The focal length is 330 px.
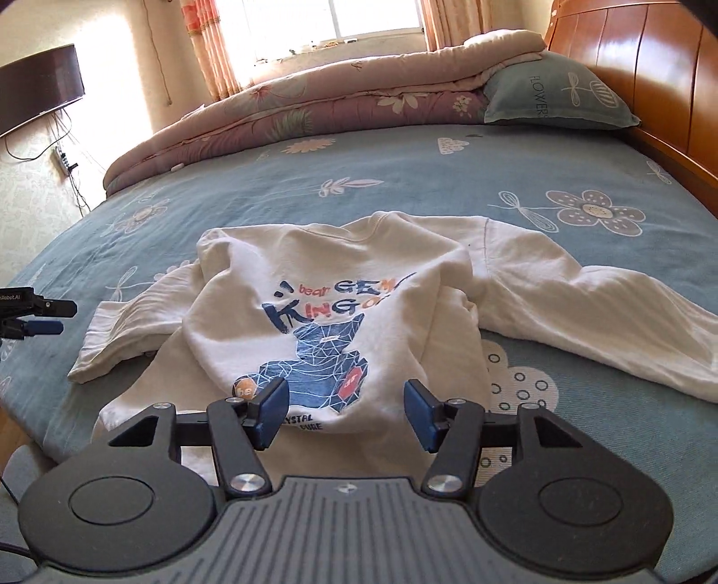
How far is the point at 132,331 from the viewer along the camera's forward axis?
28.2 centimetres

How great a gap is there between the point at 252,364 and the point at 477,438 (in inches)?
7.87

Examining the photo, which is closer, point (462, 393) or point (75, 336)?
point (462, 393)

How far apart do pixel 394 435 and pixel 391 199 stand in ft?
1.258

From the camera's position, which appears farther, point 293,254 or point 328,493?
point 293,254

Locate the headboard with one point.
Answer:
(628,67)

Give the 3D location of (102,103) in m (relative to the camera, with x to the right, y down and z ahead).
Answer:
(-1.648, -1.386, 1.476)

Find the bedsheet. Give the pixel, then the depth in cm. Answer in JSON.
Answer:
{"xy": [404, 179], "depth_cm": 51.9}

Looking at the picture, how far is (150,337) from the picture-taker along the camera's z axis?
0.287m

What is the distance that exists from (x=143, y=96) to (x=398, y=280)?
2706mm

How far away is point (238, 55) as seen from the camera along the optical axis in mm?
2024

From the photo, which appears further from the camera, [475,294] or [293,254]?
[293,254]

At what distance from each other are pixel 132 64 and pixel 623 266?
9.658ft

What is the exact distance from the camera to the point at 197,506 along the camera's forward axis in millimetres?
47

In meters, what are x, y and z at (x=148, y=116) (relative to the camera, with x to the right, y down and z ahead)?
(-1.518, -1.468, 1.910)

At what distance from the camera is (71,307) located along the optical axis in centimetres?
27.3

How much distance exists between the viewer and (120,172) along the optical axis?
1.218m

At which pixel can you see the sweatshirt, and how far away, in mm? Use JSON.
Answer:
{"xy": [313, 279], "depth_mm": 337}

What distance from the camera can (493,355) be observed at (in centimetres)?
23.7

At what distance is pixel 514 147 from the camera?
1.924 ft
